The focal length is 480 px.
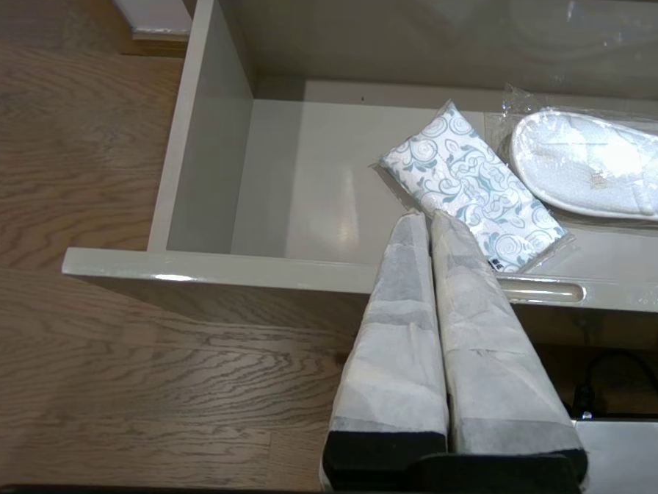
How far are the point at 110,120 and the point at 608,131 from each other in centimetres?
98.2

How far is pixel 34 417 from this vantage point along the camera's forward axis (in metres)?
0.923

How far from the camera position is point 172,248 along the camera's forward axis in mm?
408

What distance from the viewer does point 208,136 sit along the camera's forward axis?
1.539 ft

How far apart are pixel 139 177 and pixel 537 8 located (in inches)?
33.21

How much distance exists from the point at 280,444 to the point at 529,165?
63.5 cm

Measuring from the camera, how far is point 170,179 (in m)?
0.410

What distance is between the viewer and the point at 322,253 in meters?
0.538

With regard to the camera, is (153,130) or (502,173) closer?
(502,173)

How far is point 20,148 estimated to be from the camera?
109.1 cm

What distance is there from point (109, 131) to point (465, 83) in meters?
0.811

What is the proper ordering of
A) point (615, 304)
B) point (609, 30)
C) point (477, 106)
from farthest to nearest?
1. point (477, 106)
2. point (609, 30)
3. point (615, 304)

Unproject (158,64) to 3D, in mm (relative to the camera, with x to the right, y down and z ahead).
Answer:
(-374, -408, 1123)

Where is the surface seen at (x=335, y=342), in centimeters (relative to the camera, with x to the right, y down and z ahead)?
(1.4, 17.3, 87.0)

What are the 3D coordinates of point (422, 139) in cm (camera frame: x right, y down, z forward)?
(10.5, -11.9, 52.5)

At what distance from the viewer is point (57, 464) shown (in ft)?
2.938

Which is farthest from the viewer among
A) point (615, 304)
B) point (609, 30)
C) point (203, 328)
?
point (203, 328)

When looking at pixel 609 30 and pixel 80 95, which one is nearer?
pixel 609 30

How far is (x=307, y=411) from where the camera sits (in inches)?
34.03

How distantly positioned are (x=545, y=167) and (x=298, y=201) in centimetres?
28.0

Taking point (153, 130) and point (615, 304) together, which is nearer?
point (615, 304)

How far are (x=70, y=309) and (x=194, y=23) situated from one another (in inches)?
28.01

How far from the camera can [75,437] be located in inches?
35.53
